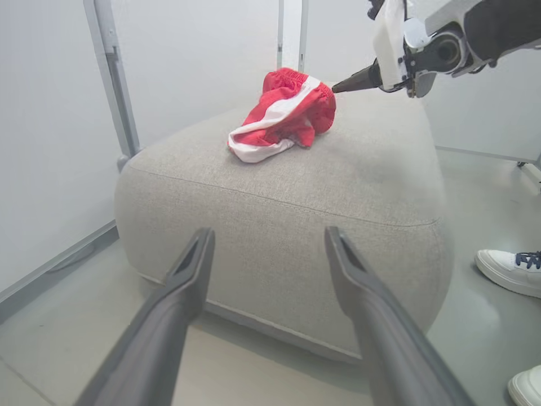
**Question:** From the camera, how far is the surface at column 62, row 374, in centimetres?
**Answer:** 48.4

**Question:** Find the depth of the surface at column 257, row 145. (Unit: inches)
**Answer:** 15.7

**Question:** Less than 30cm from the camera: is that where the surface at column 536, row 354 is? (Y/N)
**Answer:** N.

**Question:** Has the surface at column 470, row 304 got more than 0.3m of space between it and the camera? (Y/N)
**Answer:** Y.

